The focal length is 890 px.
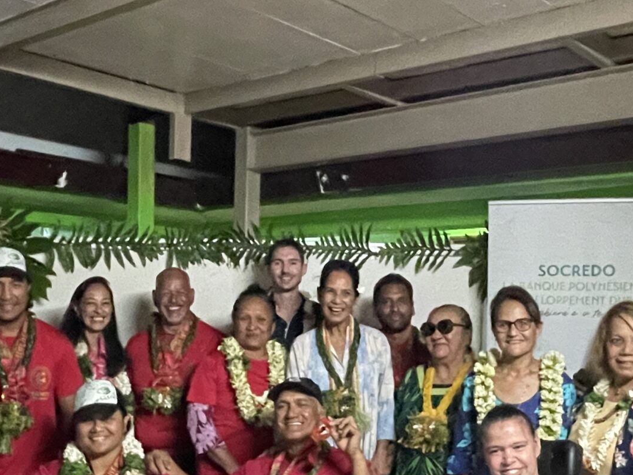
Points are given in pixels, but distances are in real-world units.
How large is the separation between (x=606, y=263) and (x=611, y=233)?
0.43 feet

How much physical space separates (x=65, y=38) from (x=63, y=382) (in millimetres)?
1444

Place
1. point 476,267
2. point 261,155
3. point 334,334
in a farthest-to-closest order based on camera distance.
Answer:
1. point 261,155
2. point 476,267
3. point 334,334

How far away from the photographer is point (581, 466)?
276 centimetres

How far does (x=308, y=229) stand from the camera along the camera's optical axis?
16.6 ft

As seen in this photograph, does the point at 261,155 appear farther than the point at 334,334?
Yes

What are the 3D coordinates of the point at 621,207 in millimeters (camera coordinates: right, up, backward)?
(1342, 124, -3955)

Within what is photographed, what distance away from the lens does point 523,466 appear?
95.0 inches

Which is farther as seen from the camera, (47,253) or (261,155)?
(261,155)

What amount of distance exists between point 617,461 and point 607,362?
1.16ft

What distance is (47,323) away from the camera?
12.4 ft

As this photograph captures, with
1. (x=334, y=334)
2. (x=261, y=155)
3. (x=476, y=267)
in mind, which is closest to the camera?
(x=334, y=334)

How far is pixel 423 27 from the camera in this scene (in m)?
3.62

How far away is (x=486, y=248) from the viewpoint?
4207 millimetres

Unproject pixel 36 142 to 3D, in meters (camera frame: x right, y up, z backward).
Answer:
(-1.50, 0.49, -4.83)

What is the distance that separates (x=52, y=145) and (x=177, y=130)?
0.69 metres

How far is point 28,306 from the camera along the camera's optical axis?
340 centimetres

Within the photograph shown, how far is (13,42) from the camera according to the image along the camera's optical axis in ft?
12.0

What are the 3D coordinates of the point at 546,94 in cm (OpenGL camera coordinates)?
(103, 62, -406)

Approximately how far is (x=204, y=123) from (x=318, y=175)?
2.25ft

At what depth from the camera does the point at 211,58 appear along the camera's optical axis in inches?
161

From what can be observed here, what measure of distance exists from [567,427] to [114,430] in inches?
61.0
